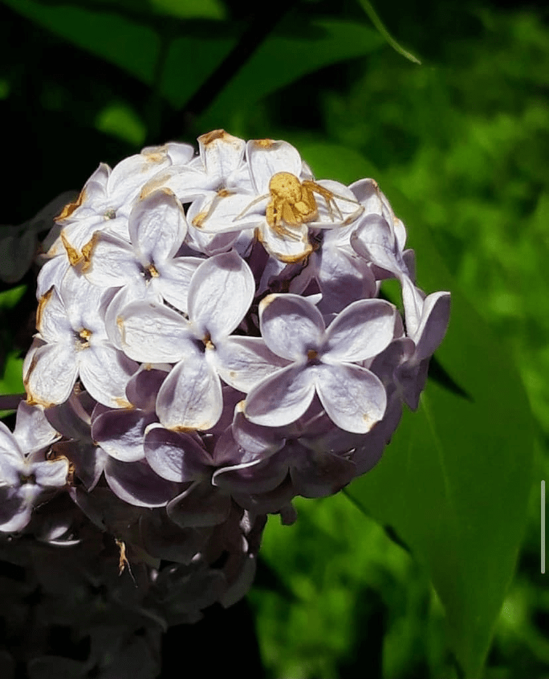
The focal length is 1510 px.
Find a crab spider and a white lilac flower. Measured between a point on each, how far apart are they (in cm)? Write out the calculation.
Crab spider: at (297, 203), depth ~ 17.0 cm
White lilac flower: at (191, 340), depth ~ 16.6 cm
Gap across the image ~ 1.9 cm
Depth gap = 17.0 - 16.6 = 0.4 cm
Total distance = sqrt(gap across the image**2 + depth gap**2) = sqrt(1.9**2 + 0.4**2) = 1.9 cm
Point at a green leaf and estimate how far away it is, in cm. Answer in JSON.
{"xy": [461, 473], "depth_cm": 23.2}
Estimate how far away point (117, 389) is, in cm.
17.0
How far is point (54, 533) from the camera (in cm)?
19.2
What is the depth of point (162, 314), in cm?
16.6
